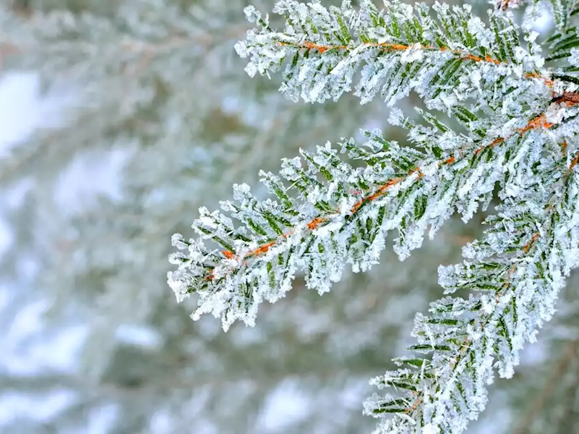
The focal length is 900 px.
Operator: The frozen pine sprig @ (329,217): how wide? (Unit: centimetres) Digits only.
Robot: 3.9
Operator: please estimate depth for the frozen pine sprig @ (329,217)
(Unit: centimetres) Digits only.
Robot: 27.1
